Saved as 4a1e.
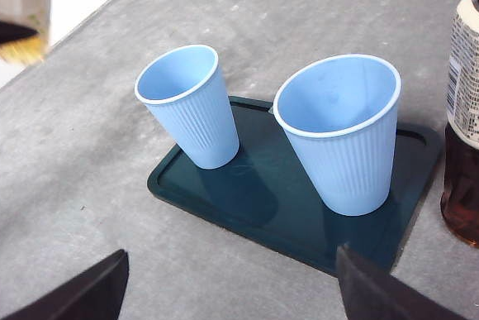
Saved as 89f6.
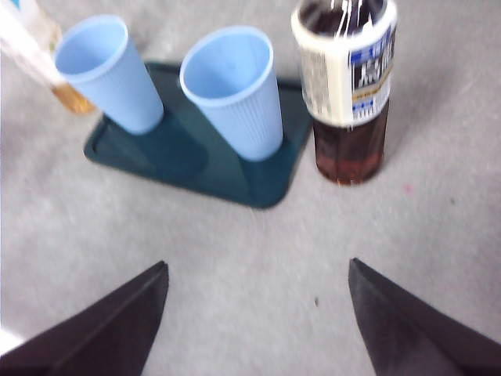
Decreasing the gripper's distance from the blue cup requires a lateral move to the left.
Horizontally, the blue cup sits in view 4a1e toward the right.
